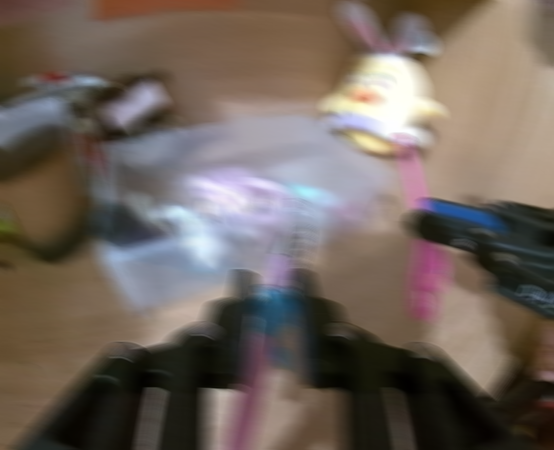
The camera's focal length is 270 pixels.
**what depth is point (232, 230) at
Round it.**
Roughly 18 centimetres.

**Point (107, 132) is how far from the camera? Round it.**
Somewhere near 28 centimetres.

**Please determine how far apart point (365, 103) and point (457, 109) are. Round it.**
About 17 centimetres.

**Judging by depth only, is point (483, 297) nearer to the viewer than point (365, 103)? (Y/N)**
Y.

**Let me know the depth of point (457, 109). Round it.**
Point (457, 109) sits about 35 centimetres away.

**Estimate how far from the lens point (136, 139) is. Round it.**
Maybe 25 centimetres.

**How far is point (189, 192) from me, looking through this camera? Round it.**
31 centimetres, roughly.

